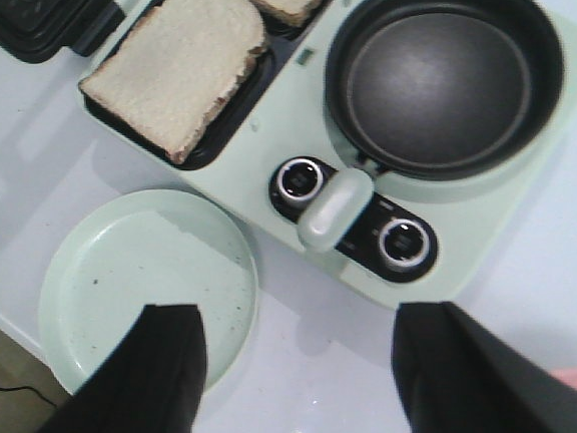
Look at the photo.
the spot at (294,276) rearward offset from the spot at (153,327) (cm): 30.1
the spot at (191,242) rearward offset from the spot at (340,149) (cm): 5.5
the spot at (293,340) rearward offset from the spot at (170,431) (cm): 31.2
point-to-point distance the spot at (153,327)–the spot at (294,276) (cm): 30.4
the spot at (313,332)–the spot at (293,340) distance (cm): 1.7
